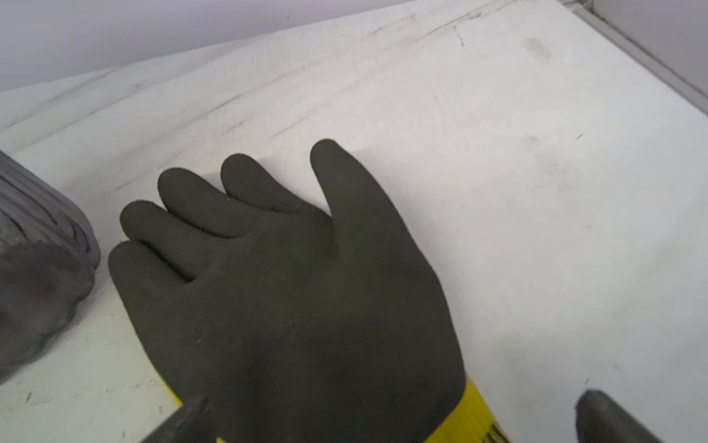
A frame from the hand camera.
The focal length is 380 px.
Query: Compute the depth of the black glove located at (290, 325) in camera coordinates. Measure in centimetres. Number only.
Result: 15.8
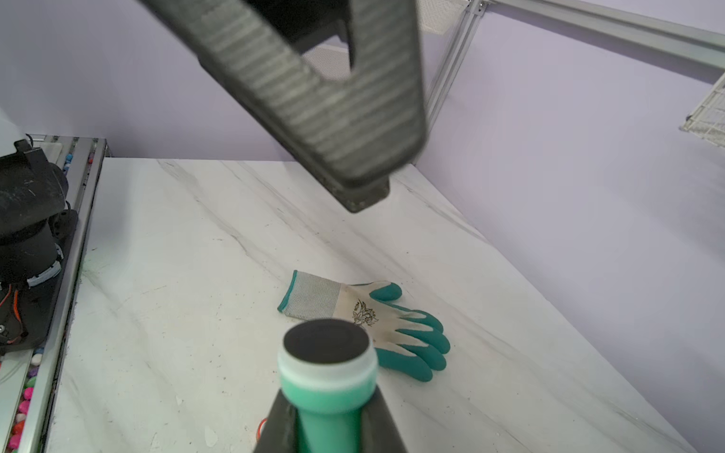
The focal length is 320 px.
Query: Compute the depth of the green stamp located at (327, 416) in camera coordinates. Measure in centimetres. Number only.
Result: 7.6
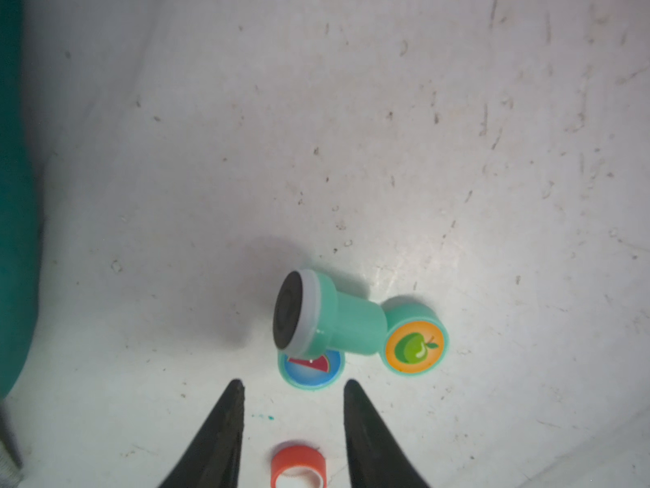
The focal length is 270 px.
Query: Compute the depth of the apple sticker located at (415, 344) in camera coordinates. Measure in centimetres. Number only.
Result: 10.6
